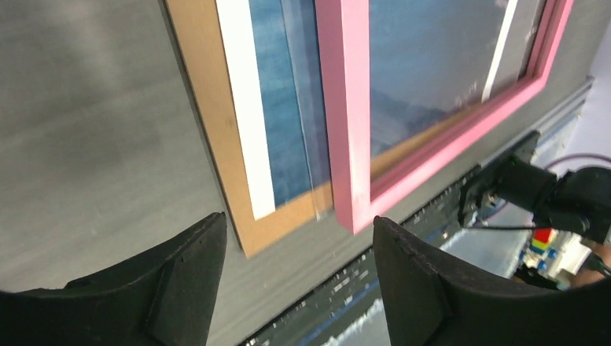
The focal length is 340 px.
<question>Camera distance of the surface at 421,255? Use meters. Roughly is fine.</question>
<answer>0.09 meters</answer>
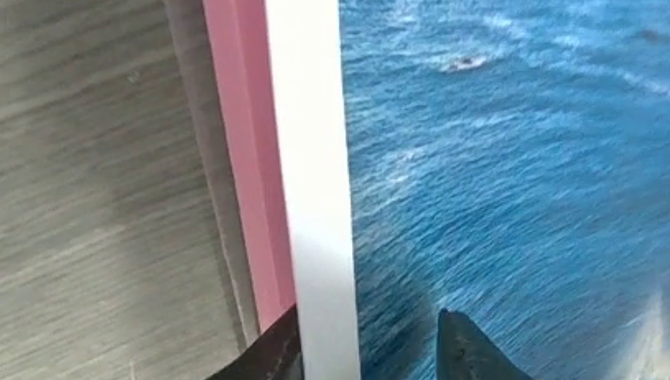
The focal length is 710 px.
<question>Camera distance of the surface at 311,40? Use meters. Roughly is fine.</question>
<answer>0.13 meters</answer>
